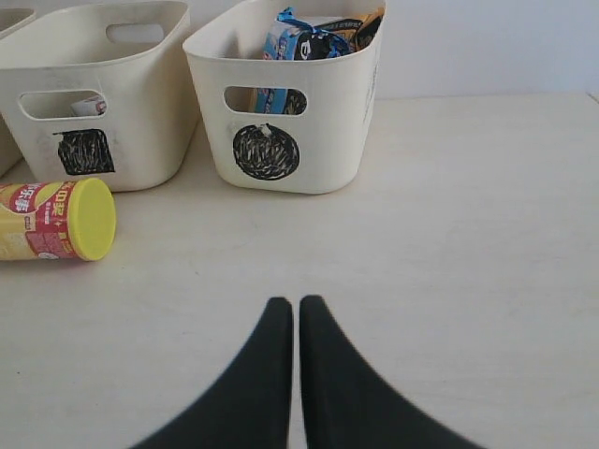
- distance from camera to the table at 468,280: 36.6 cm.
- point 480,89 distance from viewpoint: 64.5 cm.
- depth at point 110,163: 46.3 cm.
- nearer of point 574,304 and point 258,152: Point 574,304.
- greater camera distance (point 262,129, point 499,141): Point 499,141.
